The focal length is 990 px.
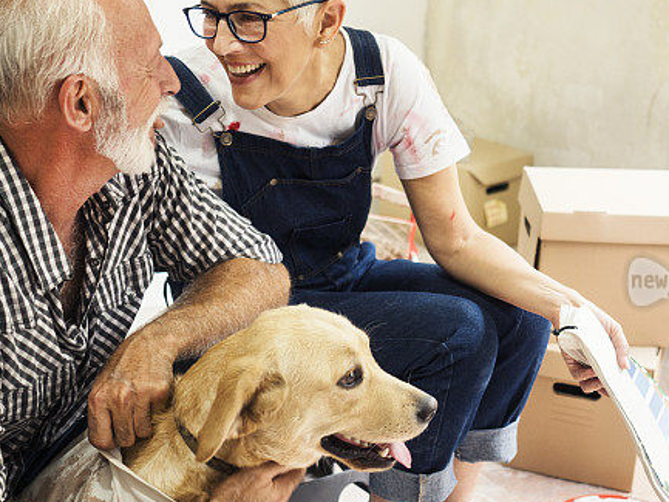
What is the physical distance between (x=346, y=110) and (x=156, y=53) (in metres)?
0.60

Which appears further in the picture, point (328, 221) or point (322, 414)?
point (328, 221)

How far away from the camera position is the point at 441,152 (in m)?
2.04

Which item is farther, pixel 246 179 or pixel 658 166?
pixel 658 166

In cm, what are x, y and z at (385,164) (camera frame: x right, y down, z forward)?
(20, -33, 385)

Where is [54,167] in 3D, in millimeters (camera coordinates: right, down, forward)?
(-400, -119, 1434)

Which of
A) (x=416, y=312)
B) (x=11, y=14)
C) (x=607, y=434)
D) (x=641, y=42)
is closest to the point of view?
(x=11, y=14)

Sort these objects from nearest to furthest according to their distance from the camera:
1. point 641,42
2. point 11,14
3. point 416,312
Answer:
point 11,14, point 416,312, point 641,42

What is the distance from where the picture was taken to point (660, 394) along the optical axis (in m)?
1.97

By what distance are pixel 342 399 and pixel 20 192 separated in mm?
556

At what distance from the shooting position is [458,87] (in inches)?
162

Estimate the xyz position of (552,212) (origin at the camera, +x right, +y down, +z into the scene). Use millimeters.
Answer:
(547, -97, 2487)

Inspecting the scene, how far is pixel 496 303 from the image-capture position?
6.59 feet

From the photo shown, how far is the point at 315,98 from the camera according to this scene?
2005 mm

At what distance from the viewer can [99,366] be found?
1606mm

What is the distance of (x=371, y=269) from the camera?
2.17 m

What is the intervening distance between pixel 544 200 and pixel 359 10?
1588mm

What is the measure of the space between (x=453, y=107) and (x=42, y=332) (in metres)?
2.98

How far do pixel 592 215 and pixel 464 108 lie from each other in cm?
172

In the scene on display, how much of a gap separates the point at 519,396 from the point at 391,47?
0.77 metres

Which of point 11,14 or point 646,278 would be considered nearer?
point 11,14

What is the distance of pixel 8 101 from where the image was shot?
139cm

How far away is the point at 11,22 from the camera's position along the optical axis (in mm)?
1361
